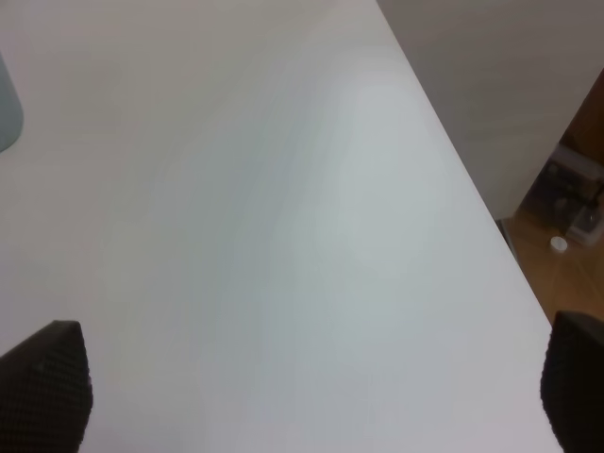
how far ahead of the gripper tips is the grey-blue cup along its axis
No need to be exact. 359 millimeters
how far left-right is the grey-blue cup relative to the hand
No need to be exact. left: 219 millimeters
